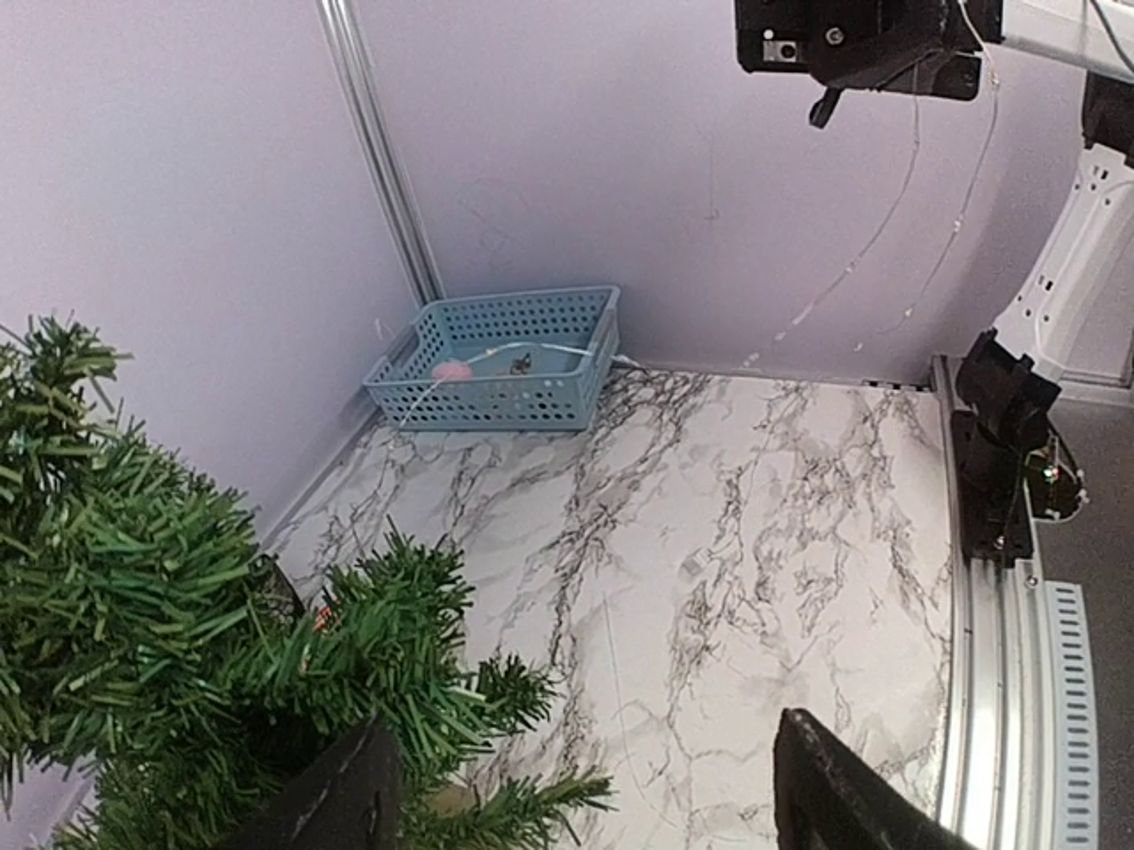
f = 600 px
Query: Can I get the width of the blue basket?
(A) 7.4 inches (B) 11.9 inches (C) 19.0 inches (D) 30.4 inches
Result: (B)
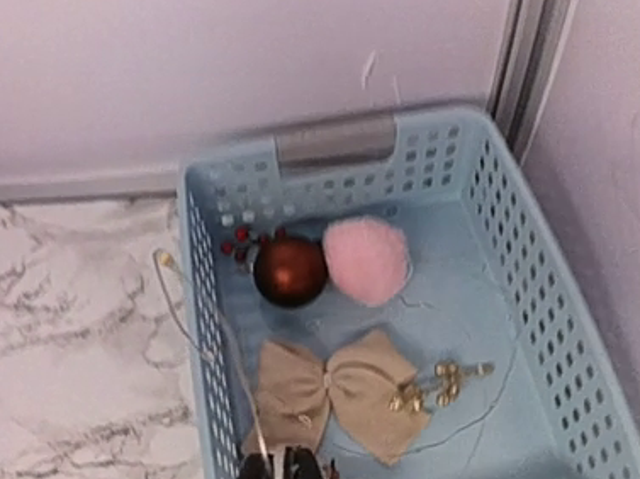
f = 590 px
Query: Can I get the width of the pink ball?
(A) 2.1 inches (B) 3.1 inches
Result: (A)
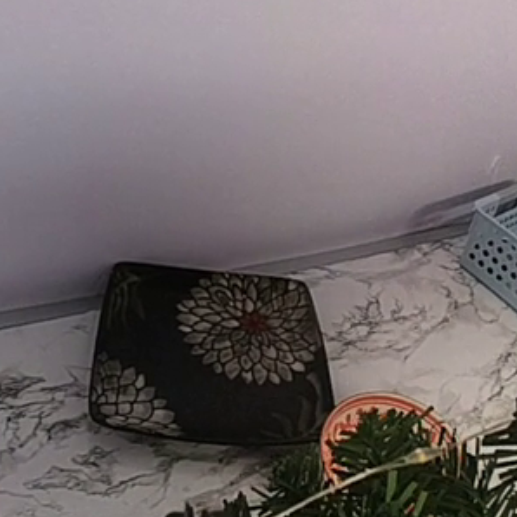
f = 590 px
Query: Can I get the width of the black flowered square plate?
(A) 7.7 inches (B) 15.3 inches
Result: (A)
